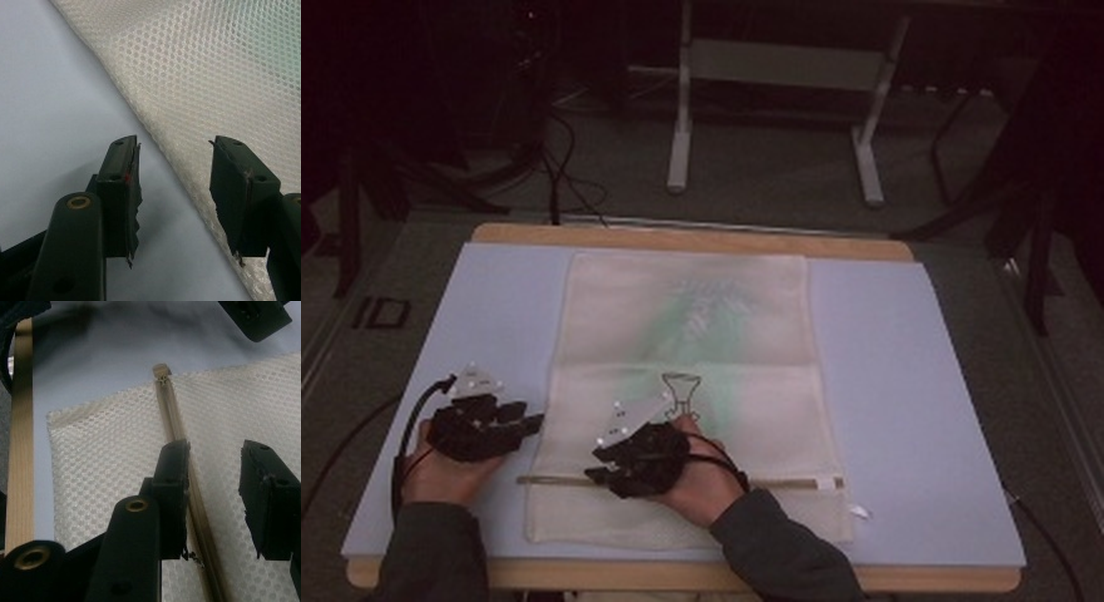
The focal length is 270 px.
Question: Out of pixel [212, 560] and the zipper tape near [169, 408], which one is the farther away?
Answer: the zipper tape near [169, 408]

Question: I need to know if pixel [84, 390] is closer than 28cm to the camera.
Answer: yes

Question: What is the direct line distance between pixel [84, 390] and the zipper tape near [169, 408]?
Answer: 6.5cm

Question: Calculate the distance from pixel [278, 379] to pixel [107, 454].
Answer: 12.0cm

